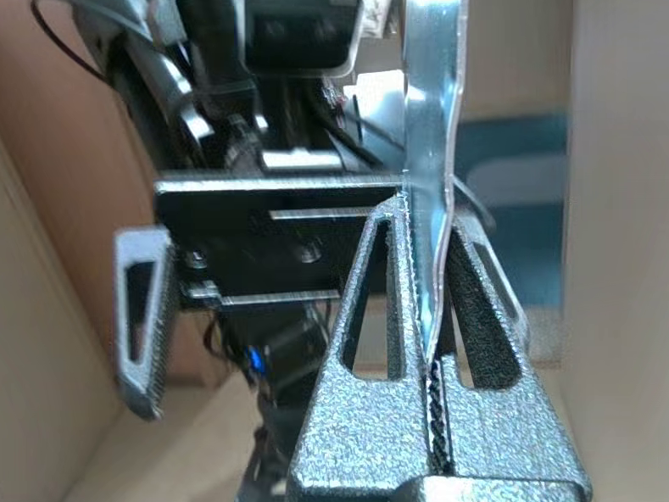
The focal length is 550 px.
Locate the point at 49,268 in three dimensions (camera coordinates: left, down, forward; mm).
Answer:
(646, 40, 1261)

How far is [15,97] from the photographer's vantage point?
3.742ft

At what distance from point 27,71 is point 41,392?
0.671 m

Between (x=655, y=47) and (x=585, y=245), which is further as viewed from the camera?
(x=585, y=245)

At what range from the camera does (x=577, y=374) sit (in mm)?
1116

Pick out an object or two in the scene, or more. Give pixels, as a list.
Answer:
- sign (432, 108)

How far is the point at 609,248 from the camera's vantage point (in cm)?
82.2

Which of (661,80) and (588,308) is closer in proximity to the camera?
(661,80)

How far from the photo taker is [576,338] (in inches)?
43.44

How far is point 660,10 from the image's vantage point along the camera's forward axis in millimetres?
576

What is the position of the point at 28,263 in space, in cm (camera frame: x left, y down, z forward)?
(66.6, 2.8, 121.2)

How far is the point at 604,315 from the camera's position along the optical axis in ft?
2.899

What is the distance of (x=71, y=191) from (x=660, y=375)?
1.170 m

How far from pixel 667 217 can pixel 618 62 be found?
24.5cm

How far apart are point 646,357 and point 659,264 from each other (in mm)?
143

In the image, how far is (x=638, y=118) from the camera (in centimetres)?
66.4

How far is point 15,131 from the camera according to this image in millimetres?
1174

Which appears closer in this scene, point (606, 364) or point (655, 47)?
point (655, 47)
